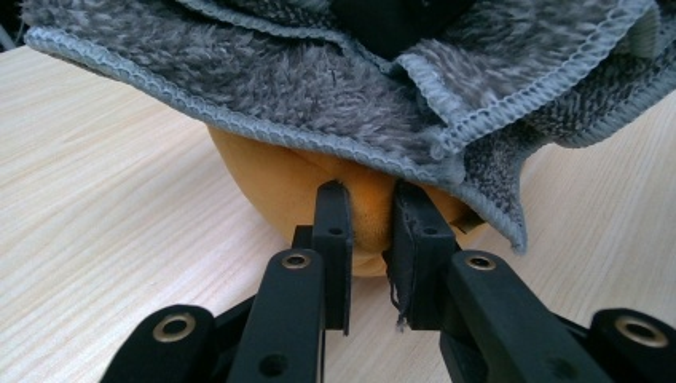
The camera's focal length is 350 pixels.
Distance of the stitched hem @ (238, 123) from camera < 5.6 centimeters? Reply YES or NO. NO
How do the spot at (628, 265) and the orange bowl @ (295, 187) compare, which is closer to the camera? The orange bowl @ (295, 187)
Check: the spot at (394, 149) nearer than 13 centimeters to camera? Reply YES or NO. YES
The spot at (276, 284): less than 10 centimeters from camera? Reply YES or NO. YES
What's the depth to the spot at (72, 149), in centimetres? 22.5 centimeters
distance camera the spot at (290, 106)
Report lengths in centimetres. 11.1 centimeters
